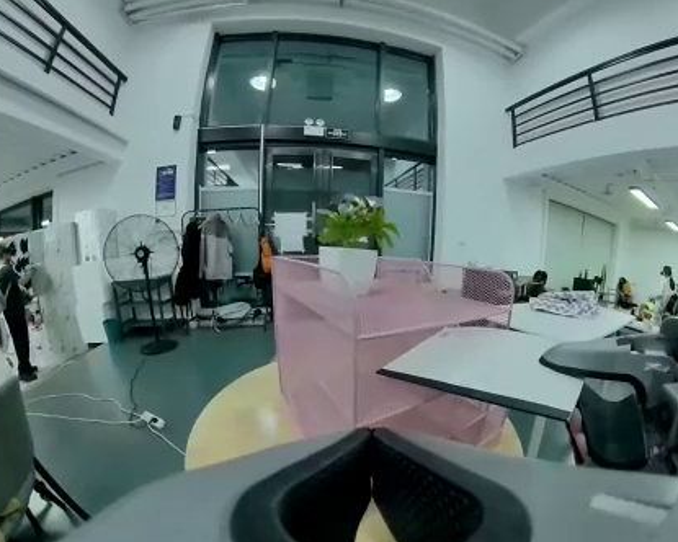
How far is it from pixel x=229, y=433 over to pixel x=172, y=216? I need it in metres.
about 3.36 m

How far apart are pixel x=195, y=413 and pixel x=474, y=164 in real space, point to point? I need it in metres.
about 4.52 m

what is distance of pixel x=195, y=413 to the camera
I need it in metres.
about 1.36 m

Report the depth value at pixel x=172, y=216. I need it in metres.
about 2.91 m

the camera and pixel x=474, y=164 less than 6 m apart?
yep

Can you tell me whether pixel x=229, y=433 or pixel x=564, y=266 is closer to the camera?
pixel x=229, y=433

